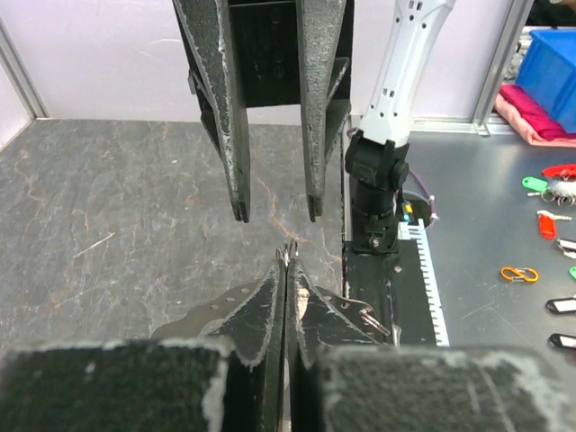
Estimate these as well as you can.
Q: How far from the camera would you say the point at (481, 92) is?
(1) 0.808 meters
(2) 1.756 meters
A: (1) 0.808 meters
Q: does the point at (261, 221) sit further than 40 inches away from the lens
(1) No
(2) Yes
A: (1) No
